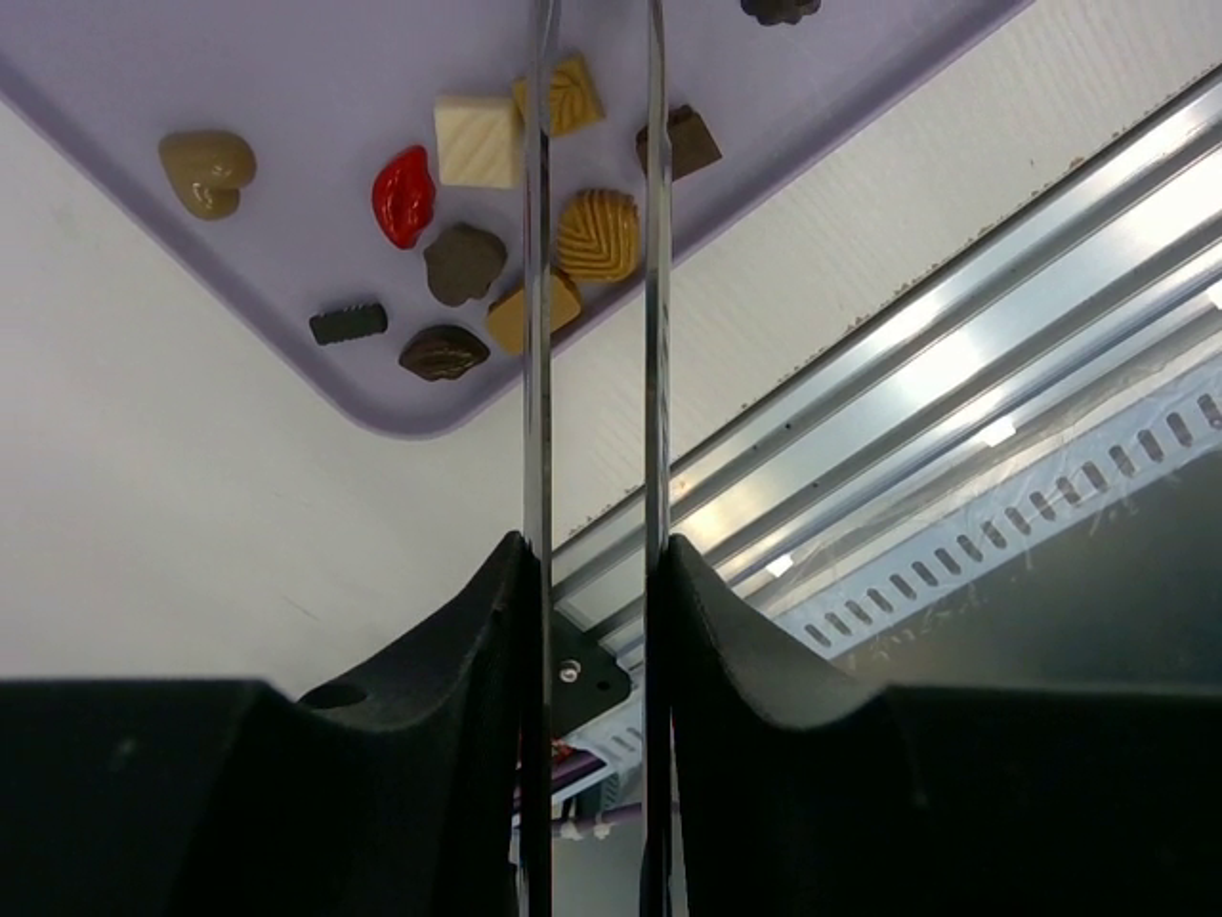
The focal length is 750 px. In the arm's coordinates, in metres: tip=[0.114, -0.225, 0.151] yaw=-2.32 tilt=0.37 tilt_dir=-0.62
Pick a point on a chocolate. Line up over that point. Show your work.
Chocolate: pixel (464, 262)
Spot straight below the gripper: (618, 322)
Gap right in the image ≈ -0.049 m
Gap up in the image ≈ 0.027 m
Image right, in the arm's axes = (cos(yaw), sin(yaw)) = (cos(-2.32), sin(-2.32)) = (-0.681, -0.732)
Image up, in the arm's axes = (-sin(yaw), cos(yaw)) = (0.732, -0.681)
Move = gap right · image right + gap up · image up = -0.049 · (-0.681, -0.732) + 0.027 · (0.732, -0.681) = (0.053, 0.017) m
Goal = tip + move = (0.114, -0.225) + (0.053, 0.017) = (0.167, -0.208) m
Distance to move = √(0.053² + 0.017²) = 0.056 m
Lined up before the move (within 0.02 m)? 0.056 ≥ 0.02, so no
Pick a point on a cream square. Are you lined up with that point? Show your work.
Cream square: pixel (478, 128)
Spot straight below the gripper: (618, 322)
Gap right in the image ≈ -0.041 m
Gap up in the image ≈ 0.067 m
Image right, in the arm's axes = (cos(yaw), sin(yaw)) = (cos(-2.32), sin(-2.32)) = (-0.681, -0.732)
Image up, in the arm's axes = (-sin(yaw), cos(yaw)) = (0.732, -0.681)
Move = gap right · image right + gap up · image up = -0.041 · (-0.681, -0.732) + 0.067 · (0.732, -0.681) = (0.077, -0.016) m
Goal = tip + move = (0.114, -0.225) + (0.077, -0.016) = (0.191, -0.241) m
Distance to move = √(0.077² + (-0.016)²) = 0.079 m
Lined up (within 0.02 m)? 0.079 ≥ 0.02, so no
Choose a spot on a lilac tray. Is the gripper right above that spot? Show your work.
Lilac tray: pixel (329, 85)
Spot straight below the gripper: (618, 322)
Gap right in the image ≈ -0.090 m
Gap up in the image ≈ 0.078 m
Image right, in the arm's axes = (cos(yaw), sin(yaw)) = (cos(-2.32), sin(-2.32)) = (-0.681, -0.732)
Image up, in the arm's axes = (-sin(yaw), cos(yaw)) = (0.732, -0.681)
Move = gap right · image right + gap up · image up = -0.090 · (-0.681, -0.732) + 0.078 · (0.732, -0.681) = (0.118, 0.013) m
Goal = tip + move = (0.114, -0.225) + (0.118, 0.013) = (0.232, -0.212) m
Distance to move = √(0.118² + 0.013²) = 0.119 m
Lined up (within 0.02 m)? 0.119 ≥ 0.02, so no
